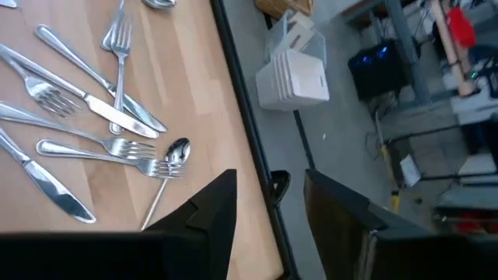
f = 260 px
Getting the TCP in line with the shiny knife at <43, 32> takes 286 millimeters to the left and 72 millimeters up.
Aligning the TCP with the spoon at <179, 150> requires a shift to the left.
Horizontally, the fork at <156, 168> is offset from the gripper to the left.
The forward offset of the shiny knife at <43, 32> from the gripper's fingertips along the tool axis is 272 millimeters.
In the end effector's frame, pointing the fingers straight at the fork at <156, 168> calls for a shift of 154 millimeters to the left and 126 millimeters down.
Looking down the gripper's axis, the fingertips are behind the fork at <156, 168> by 260 millimeters.
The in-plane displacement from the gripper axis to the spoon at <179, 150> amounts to 123 millimeters to the left and 106 millimeters down.
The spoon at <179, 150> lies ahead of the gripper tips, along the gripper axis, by 284 millimeters.
